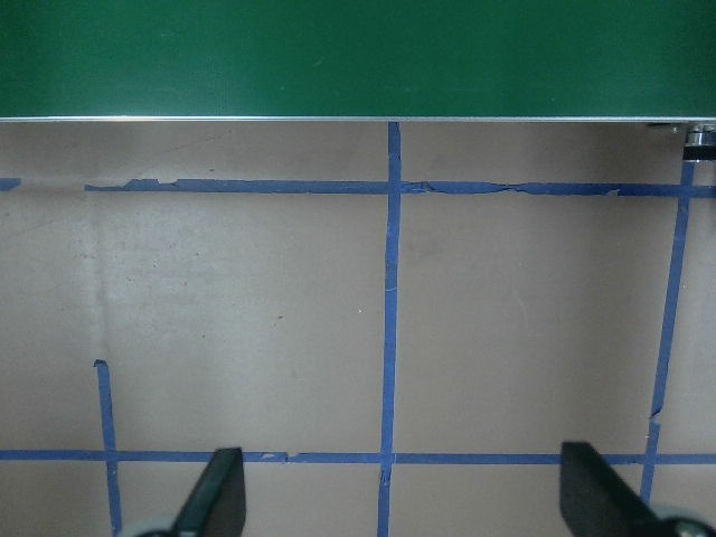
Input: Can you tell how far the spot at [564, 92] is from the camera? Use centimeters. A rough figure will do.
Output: Approximately 34 cm.
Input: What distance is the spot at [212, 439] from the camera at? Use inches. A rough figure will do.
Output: The camera is 18 in from the spot at [212, 439].
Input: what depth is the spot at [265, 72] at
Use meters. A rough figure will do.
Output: 0.33 m.
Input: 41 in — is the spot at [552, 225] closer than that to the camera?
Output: yes
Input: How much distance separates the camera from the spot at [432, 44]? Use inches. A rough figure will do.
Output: Somewhere near 13 in.
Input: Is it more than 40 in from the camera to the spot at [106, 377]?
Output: no
